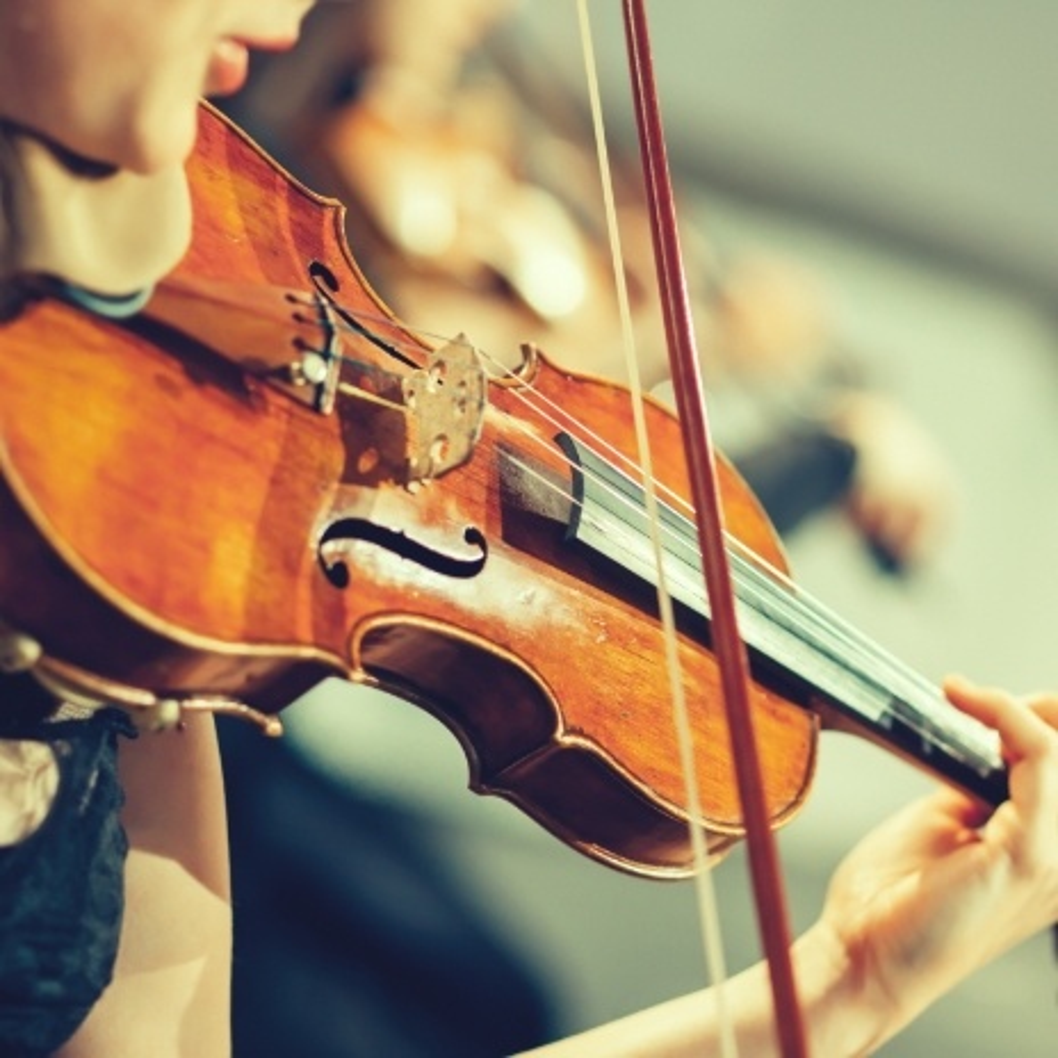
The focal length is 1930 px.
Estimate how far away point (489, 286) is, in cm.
74.4
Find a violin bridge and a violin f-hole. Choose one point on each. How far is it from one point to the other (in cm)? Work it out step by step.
Violin bridge: at (443, 409), depth ≈ 52.5 cm
Violin f-hole: at (397, 548), depth ≈ 51.1 cm
Gap in the image plane ≈ 3.9 cm
Depth gap = 52.5 − 51.1 = 1.4 cm
Straight-line distance = √(gap in the image plane² + depth gap²) = √(3.9² + 1.4²) = 4.1 cm
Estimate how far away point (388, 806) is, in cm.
66.4
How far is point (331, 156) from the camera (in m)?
0.71
